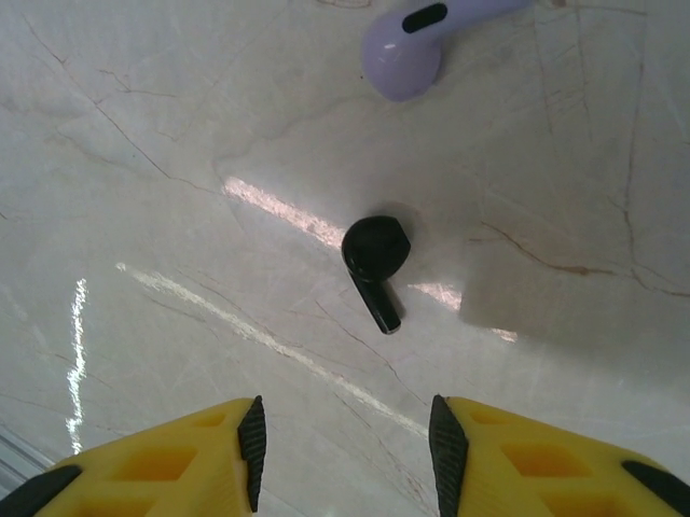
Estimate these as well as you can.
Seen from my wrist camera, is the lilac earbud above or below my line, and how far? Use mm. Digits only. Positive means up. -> 73
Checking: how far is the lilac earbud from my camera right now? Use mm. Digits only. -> 76
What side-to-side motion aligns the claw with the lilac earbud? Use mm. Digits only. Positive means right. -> 10
